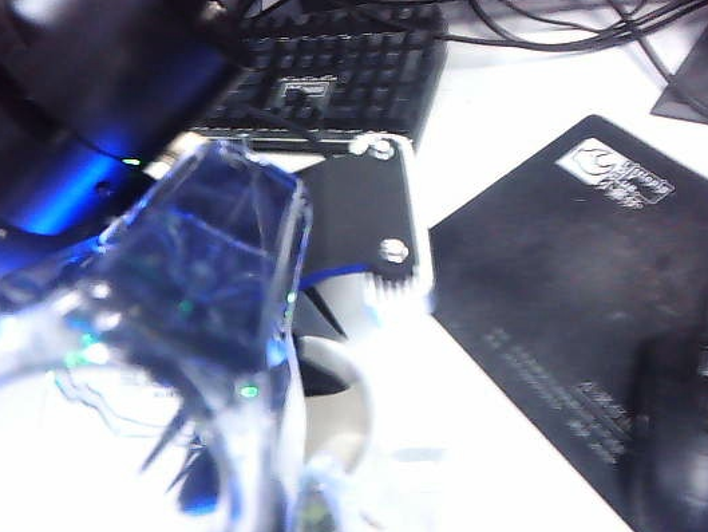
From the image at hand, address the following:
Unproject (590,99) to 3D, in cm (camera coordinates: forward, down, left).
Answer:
(48.9, -13.3, -19.0)

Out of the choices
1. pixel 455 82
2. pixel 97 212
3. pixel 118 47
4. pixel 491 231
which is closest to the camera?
pixel 118 47

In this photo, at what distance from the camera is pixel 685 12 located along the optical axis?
19.89 inches

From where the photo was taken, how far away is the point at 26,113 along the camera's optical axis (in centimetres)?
15.5

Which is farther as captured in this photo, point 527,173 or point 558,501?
point 527,173

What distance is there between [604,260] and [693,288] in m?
0.05

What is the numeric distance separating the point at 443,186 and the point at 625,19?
20.5cm

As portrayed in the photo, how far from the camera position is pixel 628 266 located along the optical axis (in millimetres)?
404

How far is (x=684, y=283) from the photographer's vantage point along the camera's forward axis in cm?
38.8

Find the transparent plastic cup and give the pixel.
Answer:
[194, 327]

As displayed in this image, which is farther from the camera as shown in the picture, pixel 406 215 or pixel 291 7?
pixel 291 7

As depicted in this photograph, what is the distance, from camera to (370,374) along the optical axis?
407 mm

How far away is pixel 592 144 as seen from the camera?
0.46m

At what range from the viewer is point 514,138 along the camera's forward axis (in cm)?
48.8

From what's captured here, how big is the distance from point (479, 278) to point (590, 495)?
0.493ft

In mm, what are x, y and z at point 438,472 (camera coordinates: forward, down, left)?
(364, 121, -49)

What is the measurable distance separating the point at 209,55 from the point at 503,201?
0.33 m

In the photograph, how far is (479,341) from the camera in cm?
40.0
